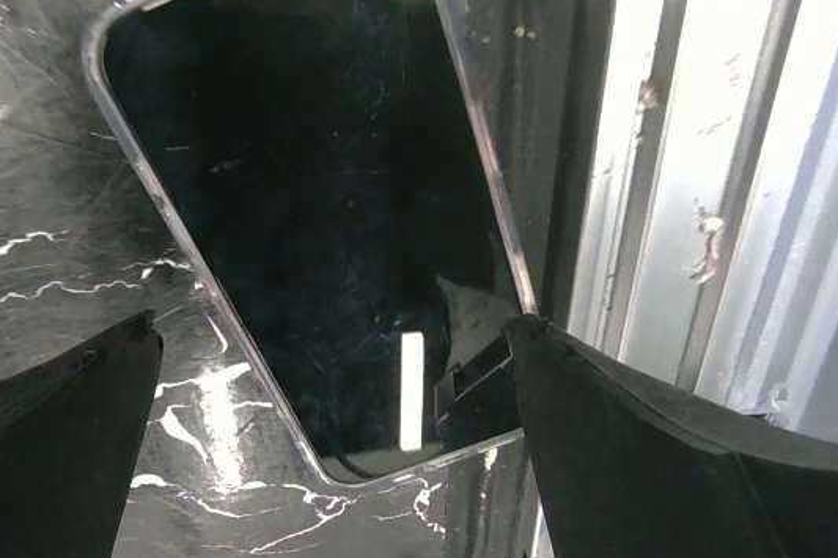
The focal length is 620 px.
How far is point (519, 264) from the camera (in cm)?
15.9
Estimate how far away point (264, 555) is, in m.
0.211
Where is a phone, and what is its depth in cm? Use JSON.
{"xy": [285, 104], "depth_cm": 13.1}
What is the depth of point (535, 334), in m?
0.132
